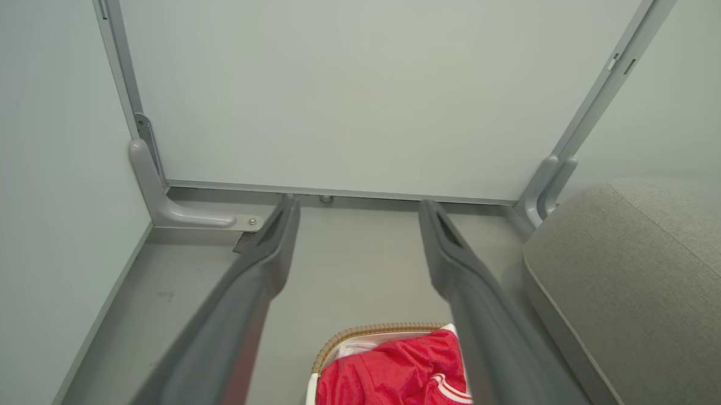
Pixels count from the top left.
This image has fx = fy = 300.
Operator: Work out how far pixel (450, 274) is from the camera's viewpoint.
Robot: The distance from the camera to pixel (450, 274) is 7.9cm.
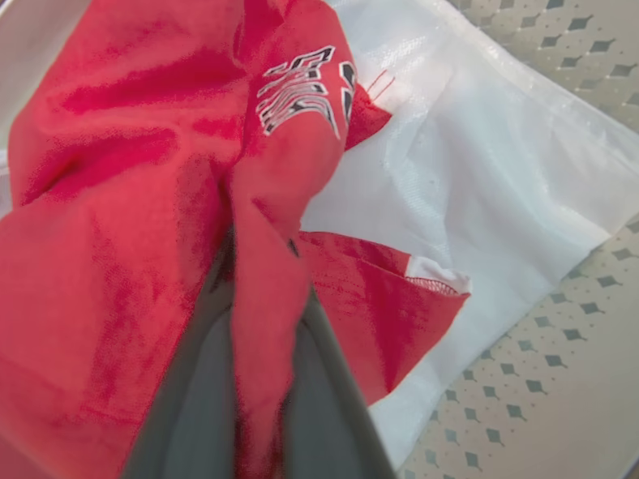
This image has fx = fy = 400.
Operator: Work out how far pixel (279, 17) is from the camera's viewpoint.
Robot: The distance from the camera to pixel (279, 17) is 14.0cm.
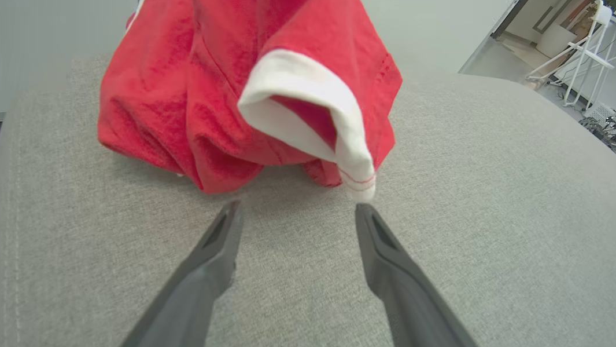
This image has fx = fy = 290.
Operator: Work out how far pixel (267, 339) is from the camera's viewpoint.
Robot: The distance from the camera to pixel (267, 339) is 14.0cm.
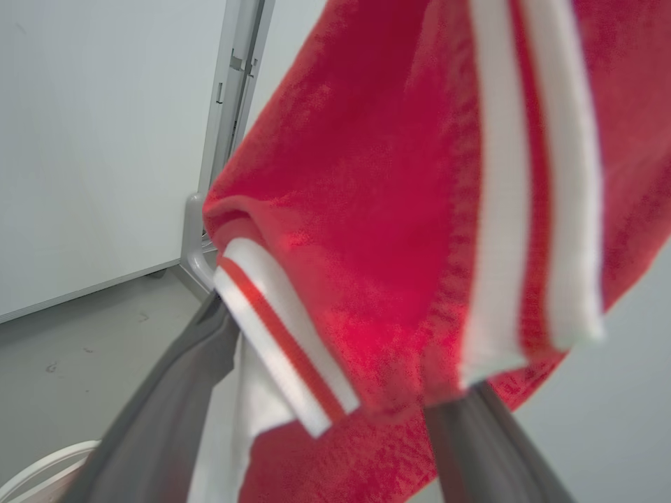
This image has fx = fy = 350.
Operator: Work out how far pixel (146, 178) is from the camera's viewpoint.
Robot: The distance from the camera to pixel (146, 178) is 57.7cm.
